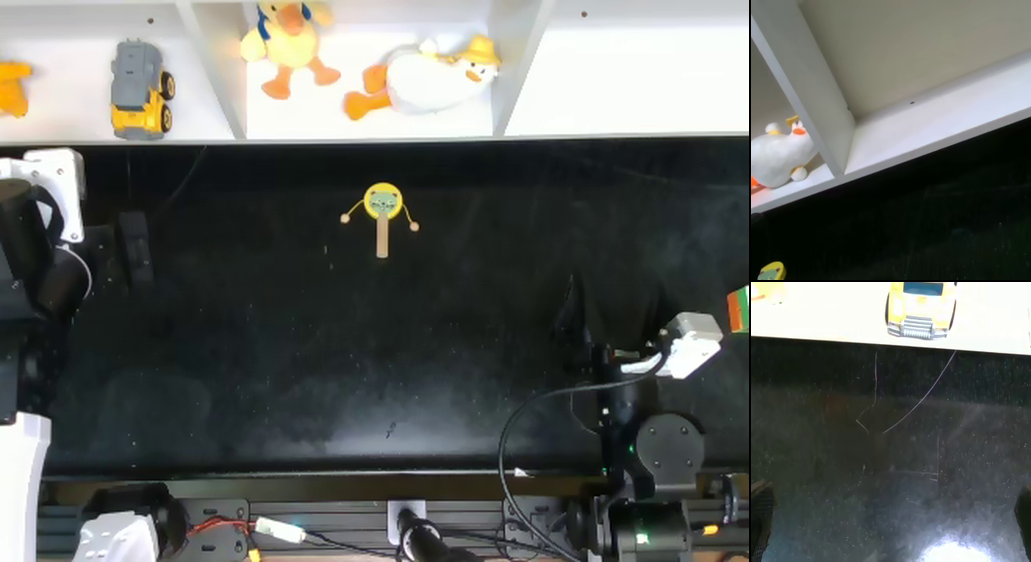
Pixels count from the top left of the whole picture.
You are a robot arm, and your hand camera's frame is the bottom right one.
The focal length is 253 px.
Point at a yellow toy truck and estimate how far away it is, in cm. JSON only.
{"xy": [921, 309], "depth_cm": 20.7}
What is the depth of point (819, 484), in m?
0.309
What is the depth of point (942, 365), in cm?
34.2
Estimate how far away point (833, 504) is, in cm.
30.1
